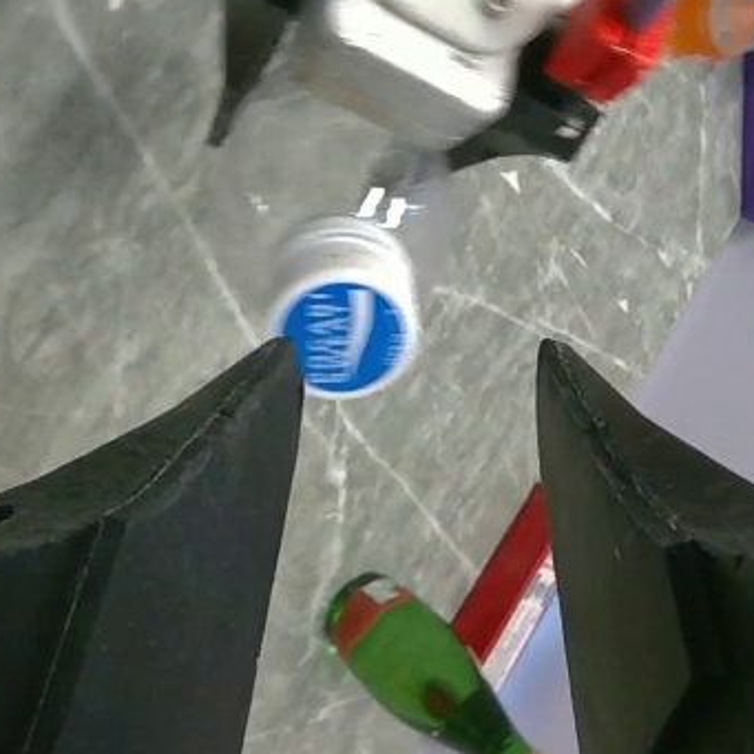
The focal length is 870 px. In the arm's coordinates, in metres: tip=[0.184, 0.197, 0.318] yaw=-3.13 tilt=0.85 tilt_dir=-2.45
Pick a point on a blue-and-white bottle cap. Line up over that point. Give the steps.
Blue-and-white bottle cap: pixel (343, 275)
Where the gripper would land: (340, 317)
Error right in the image ≈ 0.001 m
Error up in the image ≈ 0.008 m
Image right, in the arm's axes = (cos(yaw), sin(yaw)) = (cos(-3.13), sin(-3.13)) = (-1.000, -0.012)
Image up, in the arm's axes = (-sin(yaw), cos(yaw)) = (0.012, -1.000)
Move = error right * image right + error up * image up = 0.001 * (-1.000, -0.012) + 0.008 * (0.012, -1.000) = (-0.001, -0.008) m
Goal = tip + move = (0.184, 0.197) + (-0.001, -0.008) = (0.183, 0.189) m
Length of the move = sqrt((-0.001)^2 + (-0.008)^2) = 0.008 m
Already lined up (within 0.02 m)? 0.008 < 0.02, so yes
